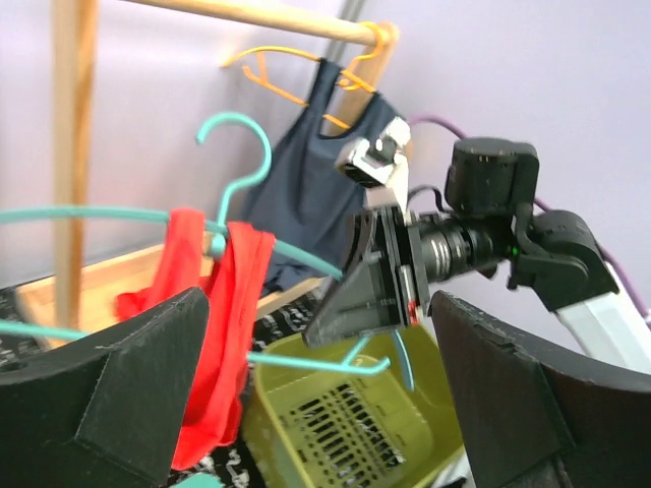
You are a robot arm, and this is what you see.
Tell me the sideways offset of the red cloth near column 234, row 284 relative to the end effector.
0.065 m to the left.
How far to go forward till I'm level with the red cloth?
0.081 m.
